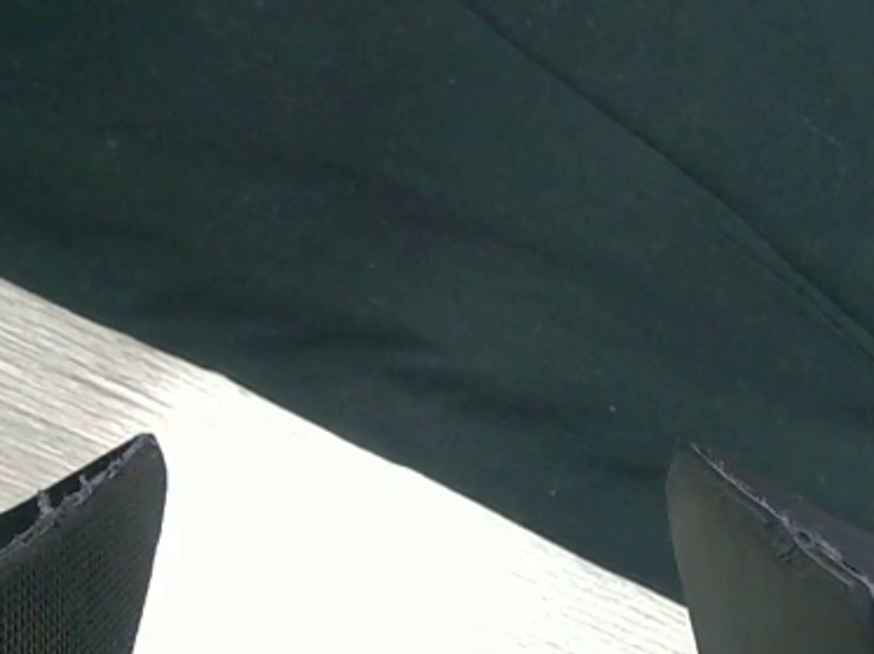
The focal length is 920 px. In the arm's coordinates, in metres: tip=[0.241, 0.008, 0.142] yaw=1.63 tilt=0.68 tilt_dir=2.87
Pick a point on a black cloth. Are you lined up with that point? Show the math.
Black cloth: pixel (584, 132)
Spot straight below the gripper: (316, 309)
Error right in the picture ≈ 0.081 m
Error up in the picture ≈ 0.050 m
Picture right, in the arm's axes = (cos(yaw), sin(yaw)) = (cos(1.63), sin(1.63)) = (-0.059, 0.998)
Picture up, in the arm's axes = (-sin(yaw), cos(yaw)) = (-0.998, -0.059)
Move = error right * picture right + error up * picture up = 0.081 * (-0.059, 0.998) + 0.050 * (-0.998, -0.059) = (-0.055, 0.078) m
New position = tip + move = (0.241, 0.008) + (-0.055, 0.078) = (0.186, 0.086) m
Length of the move = sqrt((-0.055)^2 + 0.078^2) = 0.095 m
Lined up (within 0.02 m)? 0.095 >= 0.02, so no
